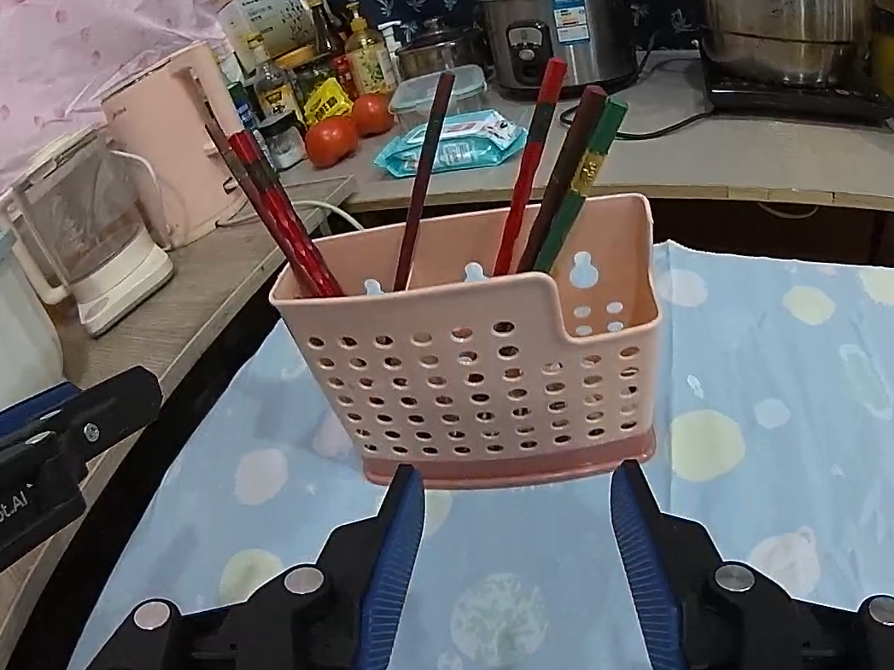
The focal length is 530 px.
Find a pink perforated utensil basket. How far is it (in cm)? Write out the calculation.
Location: (516, 380)
Opposite edges: (312, 370), (659, 329)
Span in the image = √((659 − 312)² + (370 − 329)²) = 349 px
True span ≈ 17.5 cm
Depth = focal length × true span ÷ span in the image = 530 × 17.5 ÷ 349 = 26.6 cm
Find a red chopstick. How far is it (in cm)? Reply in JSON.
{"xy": [554, 72], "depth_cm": 20.7}
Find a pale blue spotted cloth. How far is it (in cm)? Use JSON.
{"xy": [857, 430], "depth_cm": 28.4}
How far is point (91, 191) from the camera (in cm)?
44.8
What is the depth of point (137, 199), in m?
0.542
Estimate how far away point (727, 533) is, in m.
0.257
